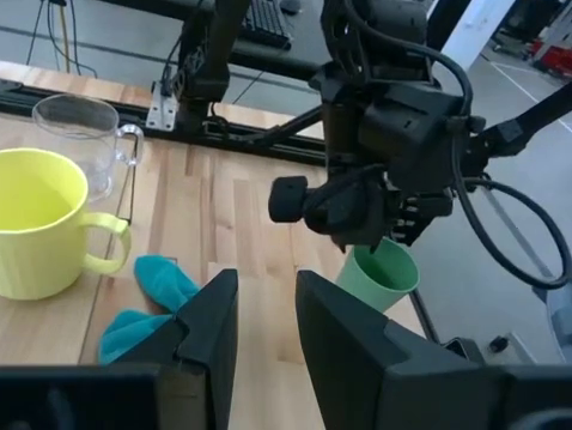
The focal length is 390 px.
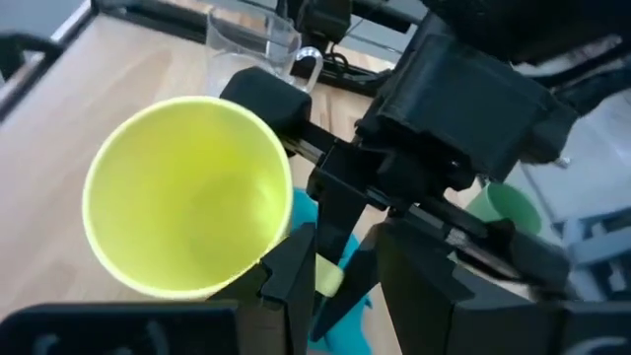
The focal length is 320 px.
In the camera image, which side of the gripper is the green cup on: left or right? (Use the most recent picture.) right
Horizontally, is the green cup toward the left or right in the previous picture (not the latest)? right
